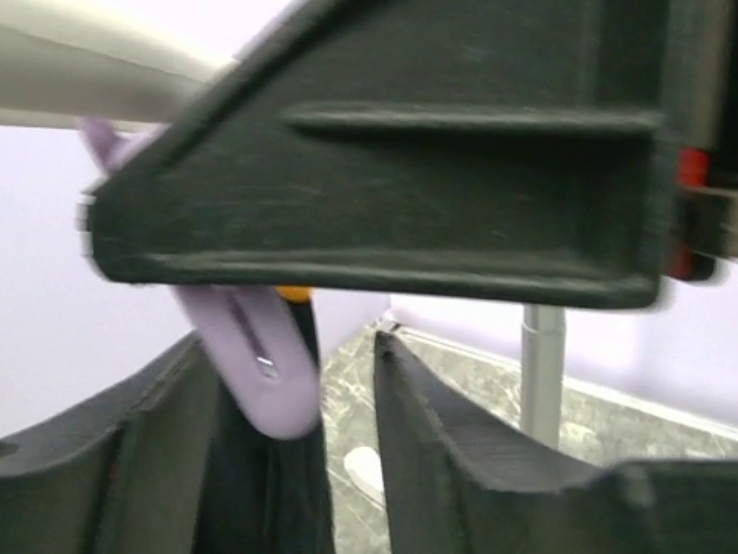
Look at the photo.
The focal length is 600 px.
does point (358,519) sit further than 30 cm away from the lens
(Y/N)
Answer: Y
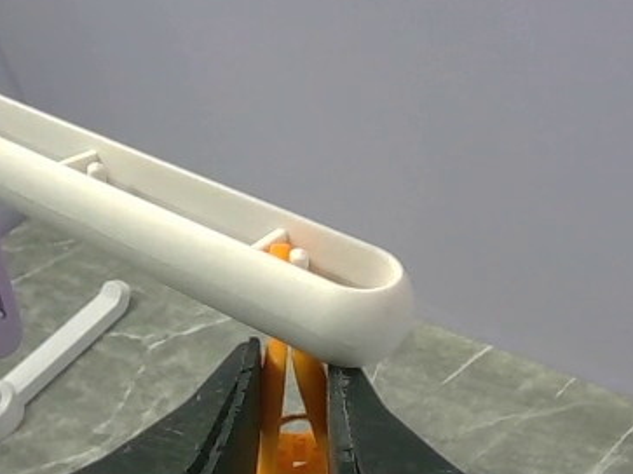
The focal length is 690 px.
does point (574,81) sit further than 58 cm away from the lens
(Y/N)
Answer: N
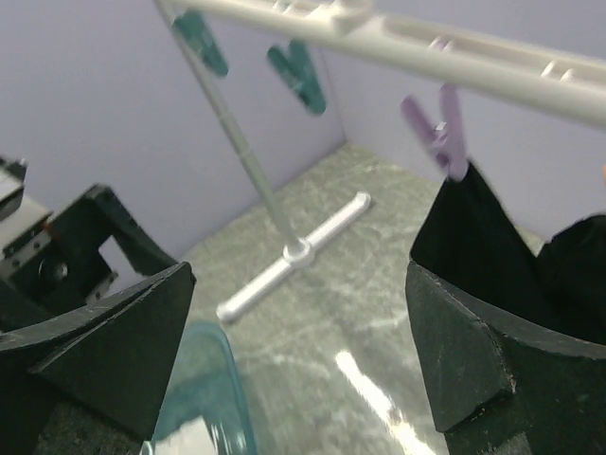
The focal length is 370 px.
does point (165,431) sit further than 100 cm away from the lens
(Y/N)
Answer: N
